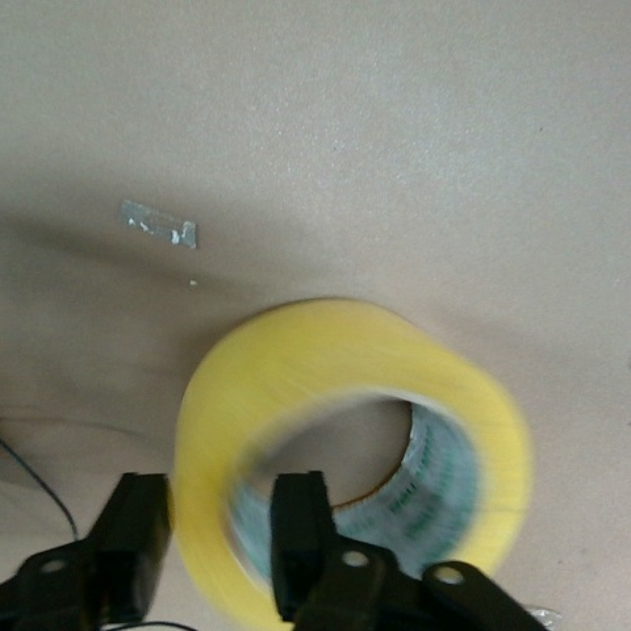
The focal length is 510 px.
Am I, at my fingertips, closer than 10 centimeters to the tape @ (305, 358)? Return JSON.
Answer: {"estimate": true}
